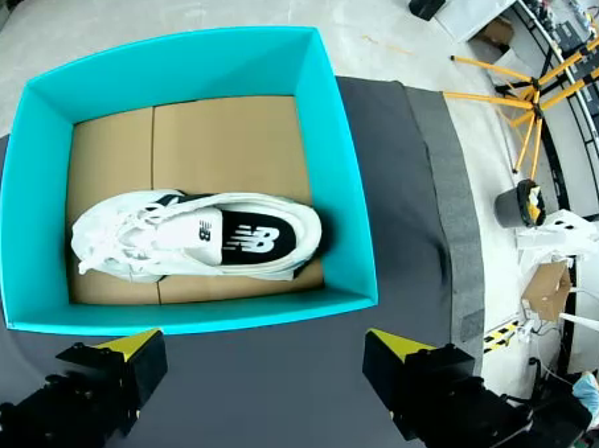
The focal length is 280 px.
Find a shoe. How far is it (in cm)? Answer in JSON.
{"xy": [138, 237], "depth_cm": 25.5}
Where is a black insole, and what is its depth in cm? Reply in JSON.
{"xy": [255, 238], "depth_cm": 30.2}
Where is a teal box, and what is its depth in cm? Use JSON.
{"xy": [262, 60], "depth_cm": 29.4}
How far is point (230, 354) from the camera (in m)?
0.33
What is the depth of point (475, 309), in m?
0.37
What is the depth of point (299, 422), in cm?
32.8
